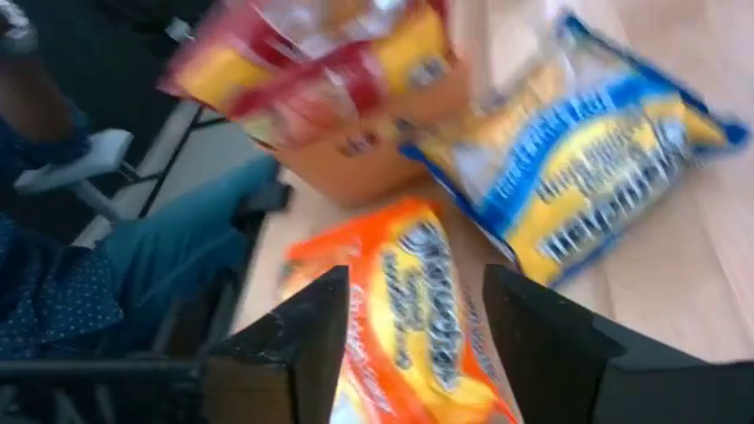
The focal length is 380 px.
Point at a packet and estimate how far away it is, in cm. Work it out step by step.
Pixel: (556, 159)
Edge pixels: (477, 223), (660, 73)
Size in pixels = √((660 - 477)² + (223 - 73)²) = 237 px
Real size ≈ 11.8 cm
Depth = focal length × real size / size in pixels = 380 × 11.8 / 237 = 18.9 cm
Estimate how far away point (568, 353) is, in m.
0.07
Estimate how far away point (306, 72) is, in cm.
17.7
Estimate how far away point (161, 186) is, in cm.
203.4
